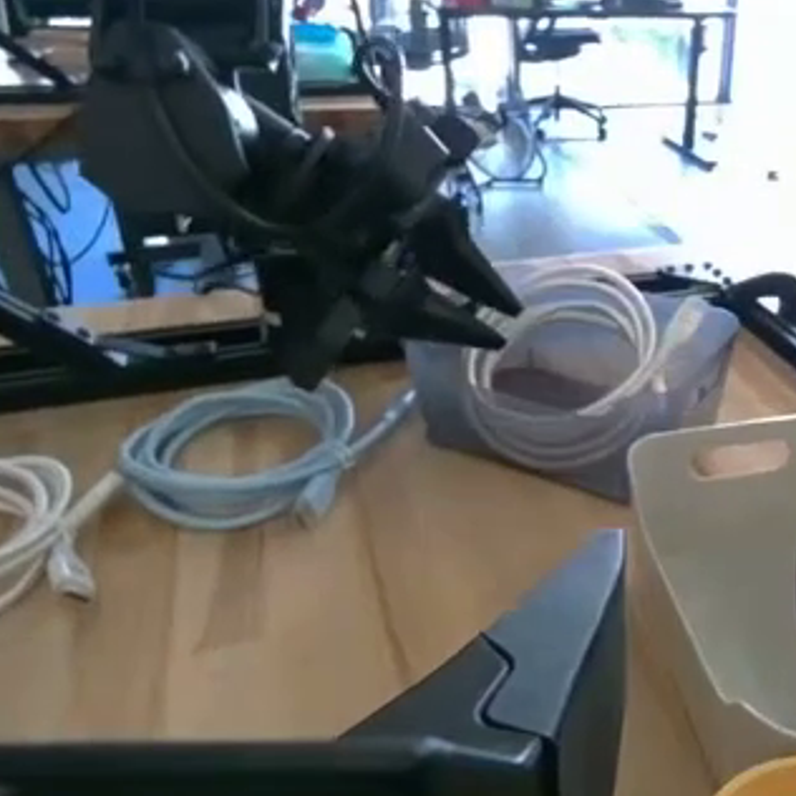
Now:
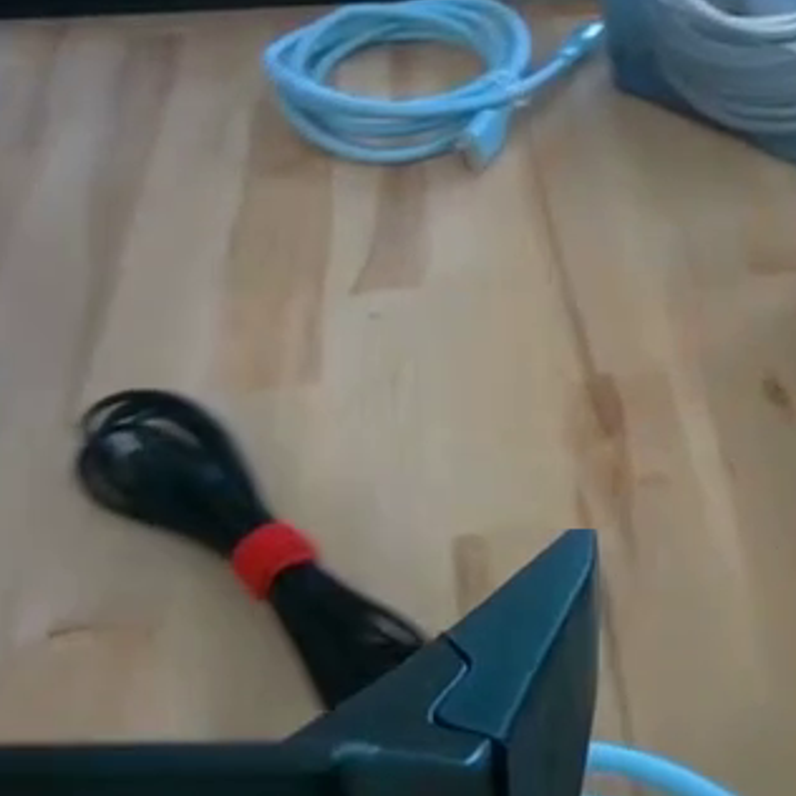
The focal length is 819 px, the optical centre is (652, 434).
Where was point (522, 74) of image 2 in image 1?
[349, 441]
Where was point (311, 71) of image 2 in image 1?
[160, 455]
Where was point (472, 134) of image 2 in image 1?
[306, 498]
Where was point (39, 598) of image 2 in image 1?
out of view
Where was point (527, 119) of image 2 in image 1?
[355, 475]
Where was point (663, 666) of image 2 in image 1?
out of view
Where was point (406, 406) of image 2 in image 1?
hidden
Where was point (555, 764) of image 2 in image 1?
on the gripper
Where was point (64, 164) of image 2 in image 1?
out of view
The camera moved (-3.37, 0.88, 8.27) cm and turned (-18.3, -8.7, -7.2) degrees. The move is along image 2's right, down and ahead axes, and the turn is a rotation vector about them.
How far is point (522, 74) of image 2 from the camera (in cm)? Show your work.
Same point in image 1: (349, 441)
Lens distortion: small
With the camera's turn undone = (349, 441) rotated by (18.3, 8.7, 7.2) degrees = (490, 145)
Parallax in y = 145 - 74 = 71 px
Pixels from centre = 145 - 434 = -289 px
Depth = (focal length * move down - pixels from centre * move ahead) / parallax = (819 * 0.88 - (-289) * 8.27) / 71 = (720.72 - (-2390.03)) / 71 = 3110.75 / 71 = 43.8 cm
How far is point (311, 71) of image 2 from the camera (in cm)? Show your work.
Same point in image 1: (160, 455)
Lens distortion: small
With the camera's turn undone = (160, 455) rotated by (18.3, 8.7, 7.2) degrees = (313, 141)
Parallax in y = 141 - 71 = 70 px
Pixels from centre = 141 - 434 = -293 px
Depth = (focal length * move down - pixels from centre * move ahead) / parallax = (819 * 0.88 - (-293) * 8.27) / 70 = (720.72 - (-2423.11)) / 70 = 3143.83 / 70 = 44.9 cm
